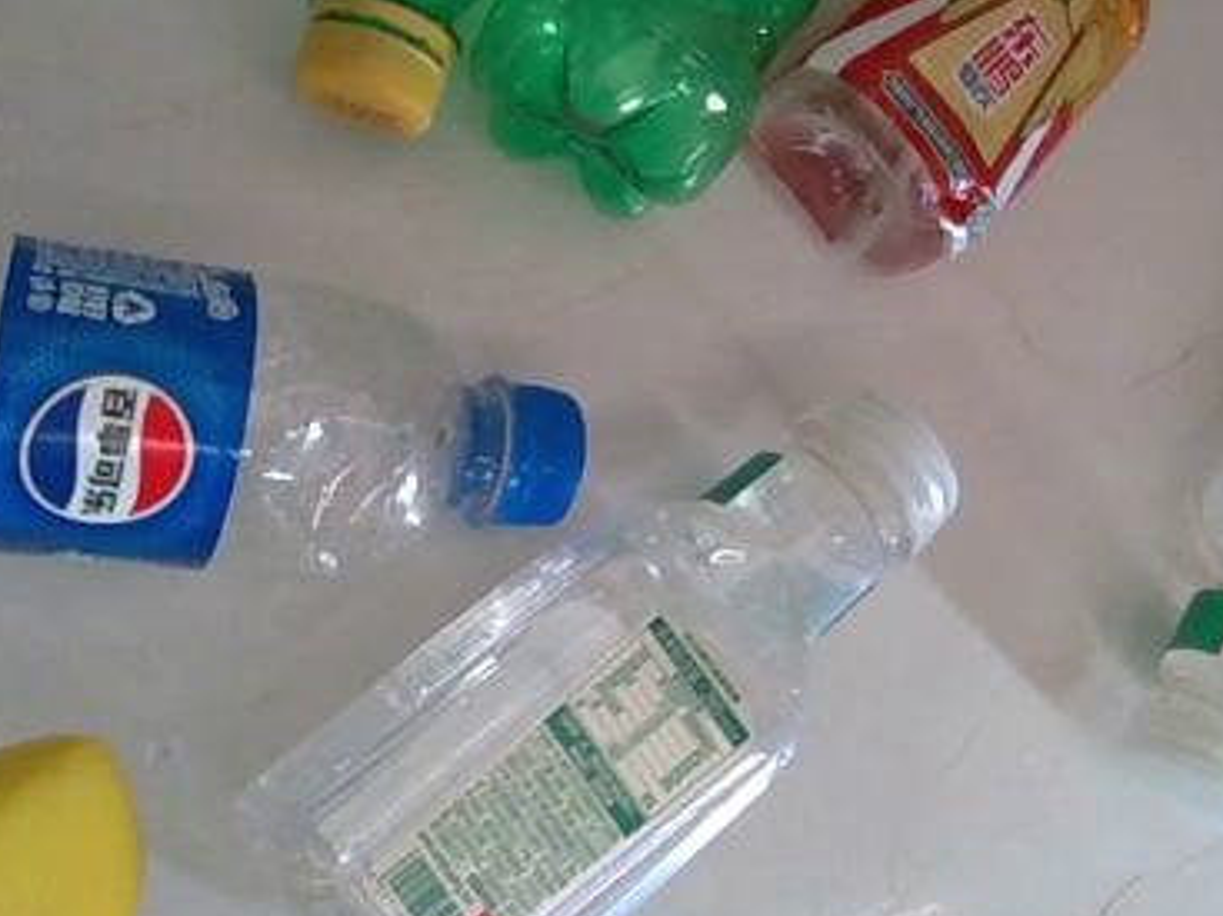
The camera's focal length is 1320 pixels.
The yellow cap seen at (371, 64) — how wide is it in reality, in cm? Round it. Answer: 3 centimetres
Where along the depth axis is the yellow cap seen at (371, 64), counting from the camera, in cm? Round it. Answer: 26 centimetres
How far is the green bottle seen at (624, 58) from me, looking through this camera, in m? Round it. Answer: 0.27 metres
